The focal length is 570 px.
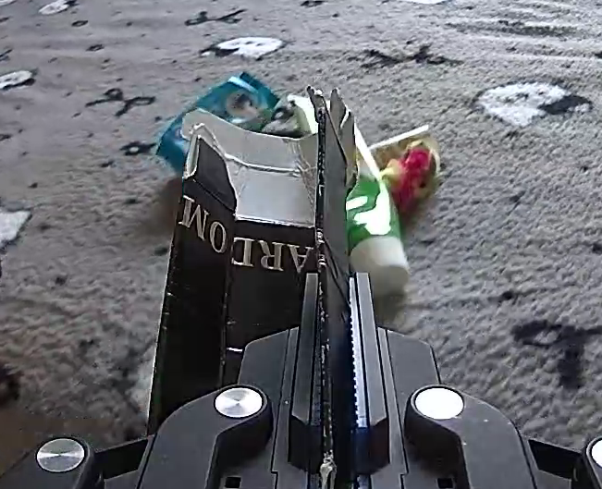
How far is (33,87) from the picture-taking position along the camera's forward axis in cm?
59.5

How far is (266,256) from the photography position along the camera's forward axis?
0.123m

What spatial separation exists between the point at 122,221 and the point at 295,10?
406mm

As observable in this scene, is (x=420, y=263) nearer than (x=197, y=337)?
No

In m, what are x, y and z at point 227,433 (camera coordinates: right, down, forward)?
(-0.010, 0.027, 0.077)

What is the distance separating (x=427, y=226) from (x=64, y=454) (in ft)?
0.932

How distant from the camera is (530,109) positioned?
16.38 inches

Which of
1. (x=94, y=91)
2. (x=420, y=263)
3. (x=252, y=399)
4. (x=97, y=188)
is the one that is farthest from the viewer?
(x=94, y=91)

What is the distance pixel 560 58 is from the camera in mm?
473

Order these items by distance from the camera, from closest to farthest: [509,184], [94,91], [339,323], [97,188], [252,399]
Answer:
1. [252,399]
2. [339,323]
3. [509,184]
4. [97,188]
5. [94,91]

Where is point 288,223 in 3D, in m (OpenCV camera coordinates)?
(-0.003, -0.005, 0.127)

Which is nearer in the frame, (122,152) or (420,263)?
(420,263)

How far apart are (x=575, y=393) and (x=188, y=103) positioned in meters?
0.405

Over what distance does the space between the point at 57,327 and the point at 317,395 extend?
261 mm

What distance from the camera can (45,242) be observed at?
36.4cm

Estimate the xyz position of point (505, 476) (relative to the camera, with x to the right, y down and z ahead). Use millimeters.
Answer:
(25, 31, 66)

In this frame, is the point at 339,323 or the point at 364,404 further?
the point at 339,323

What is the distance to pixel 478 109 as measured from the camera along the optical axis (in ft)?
1.390

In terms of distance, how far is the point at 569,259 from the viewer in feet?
0.946

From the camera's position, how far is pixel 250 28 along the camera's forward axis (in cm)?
63.0

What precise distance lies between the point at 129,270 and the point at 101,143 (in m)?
0.172

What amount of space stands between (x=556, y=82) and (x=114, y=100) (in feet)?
1.376

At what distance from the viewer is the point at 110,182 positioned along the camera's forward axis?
1.339 ft
